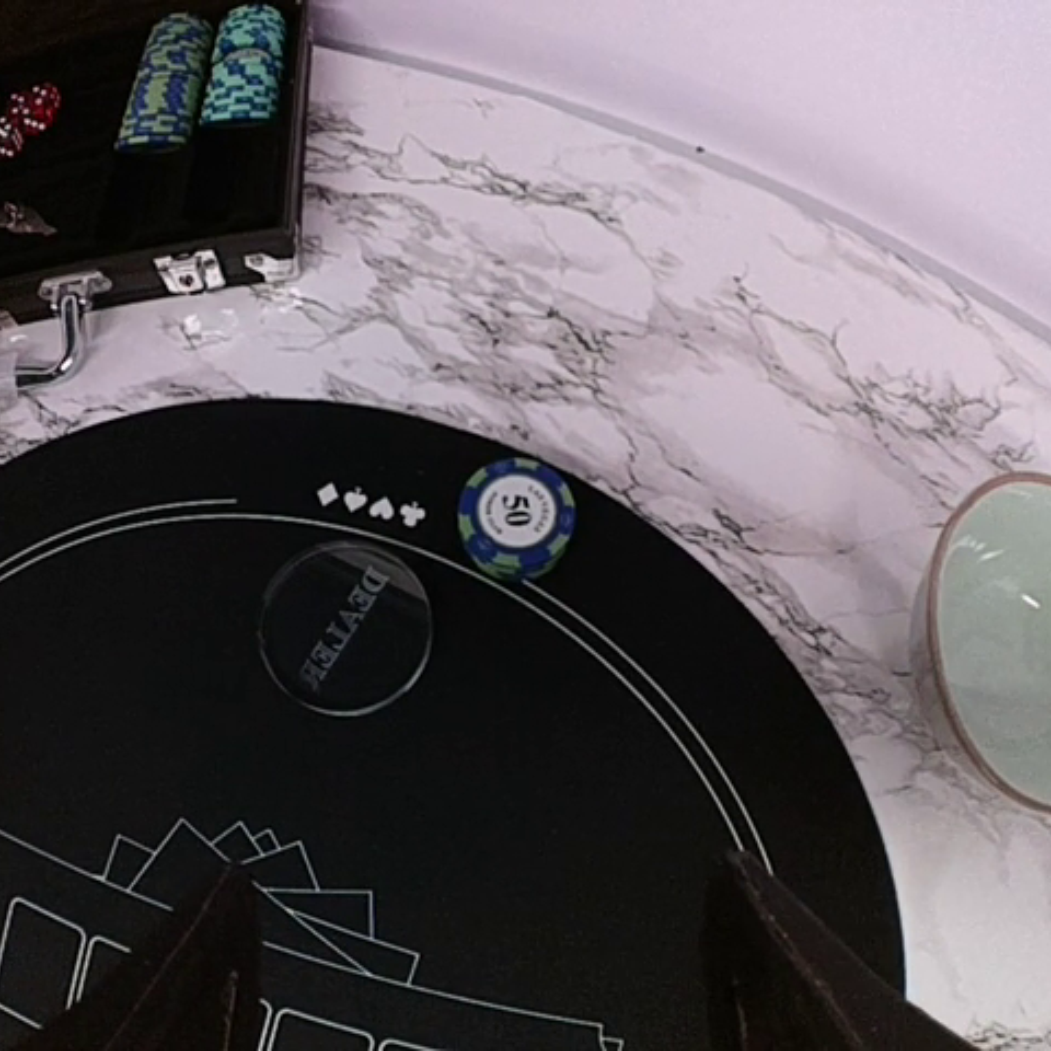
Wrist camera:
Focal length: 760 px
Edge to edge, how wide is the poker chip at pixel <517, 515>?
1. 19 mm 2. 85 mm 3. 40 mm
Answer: 3. 40 mm
